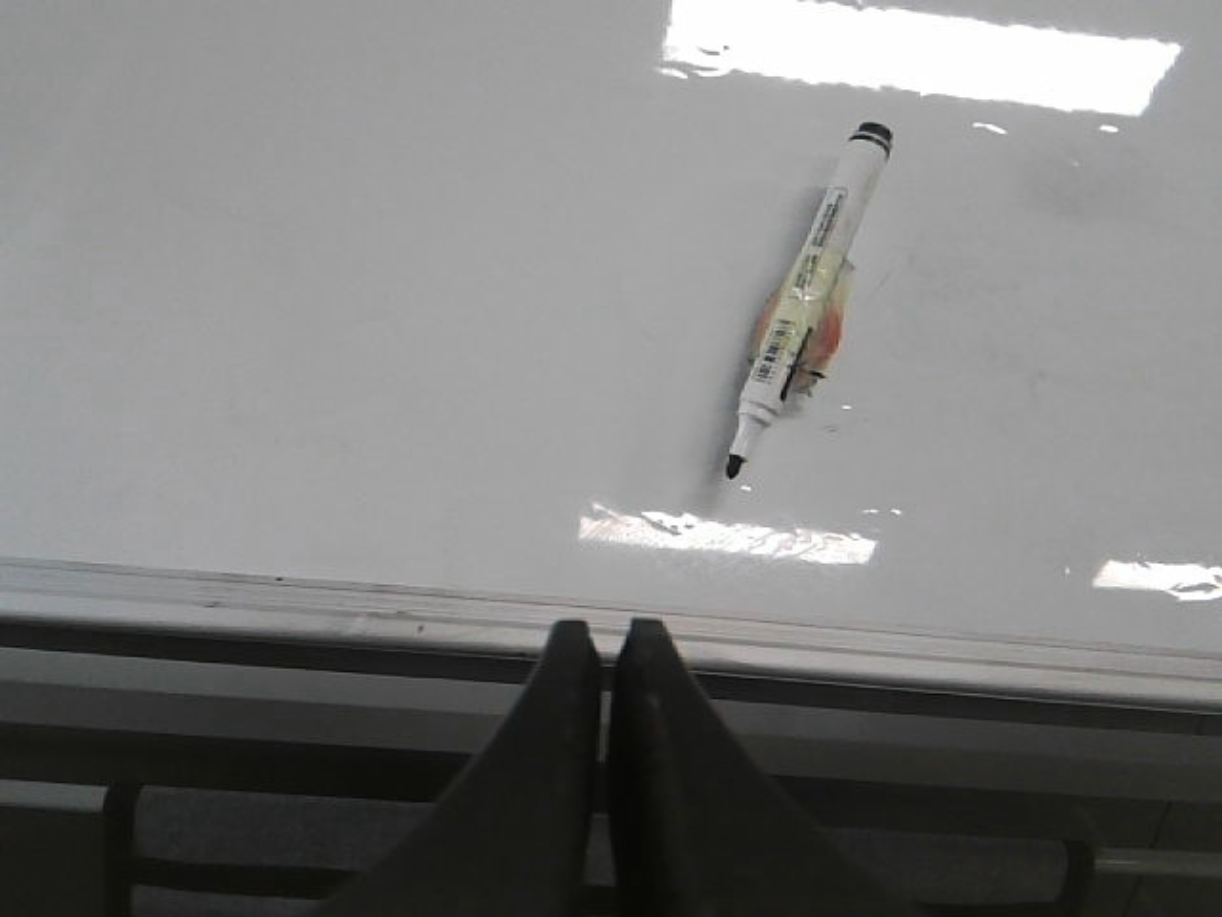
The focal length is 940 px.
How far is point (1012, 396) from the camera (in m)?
0.35
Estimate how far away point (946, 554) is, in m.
0.33
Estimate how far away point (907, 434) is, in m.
0.34
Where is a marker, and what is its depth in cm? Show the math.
Location: (816, 281)
Edge pixels: (727, 476), (887, 131)
Span in pixels = sqrt((887 - 727)^2 + (476 - 131)^2) = 380 px
Real span ≈ 13.4 cm
Distance = focal length * real span / span in pixels = 940 * 13.4 / 380 = 33.1 cm
